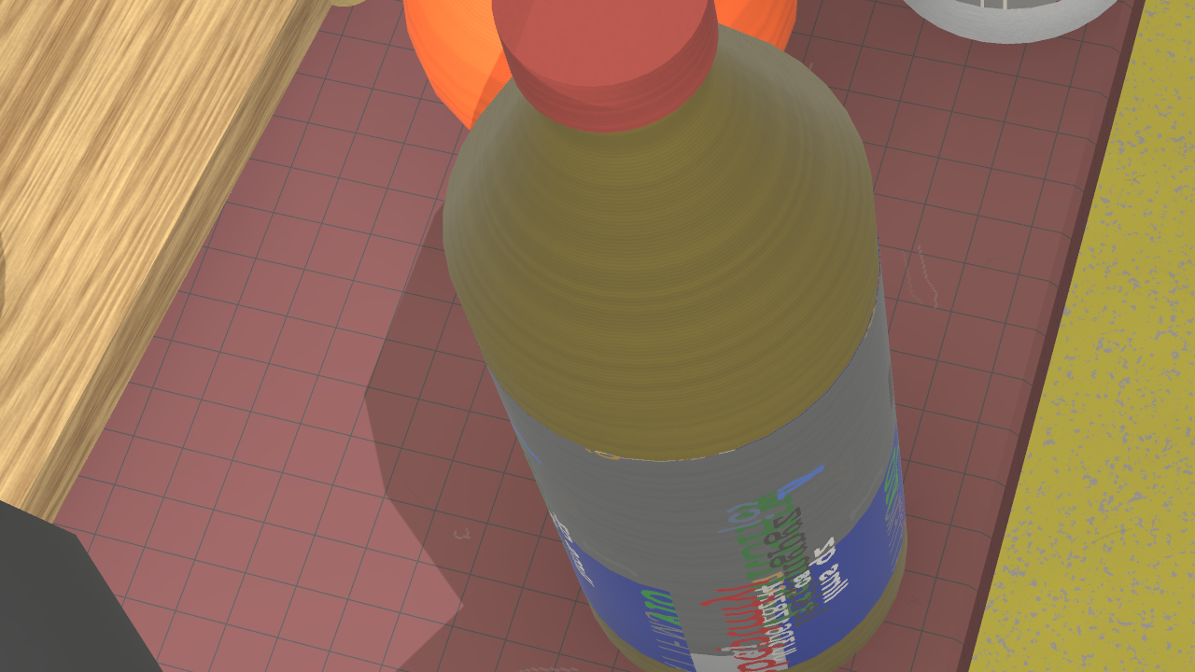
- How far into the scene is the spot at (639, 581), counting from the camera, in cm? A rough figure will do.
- 50 centimeters.
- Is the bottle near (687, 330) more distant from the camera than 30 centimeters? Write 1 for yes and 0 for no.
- 1
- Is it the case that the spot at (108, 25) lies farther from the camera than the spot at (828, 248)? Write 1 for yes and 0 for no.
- 1
